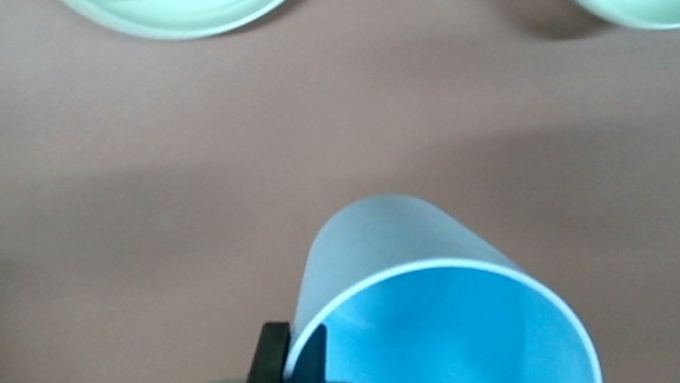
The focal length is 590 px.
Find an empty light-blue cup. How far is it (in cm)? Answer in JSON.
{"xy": [445, 354], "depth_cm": 19.8}
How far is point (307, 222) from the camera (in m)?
0.386
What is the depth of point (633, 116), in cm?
37.4
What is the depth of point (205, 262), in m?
0.392
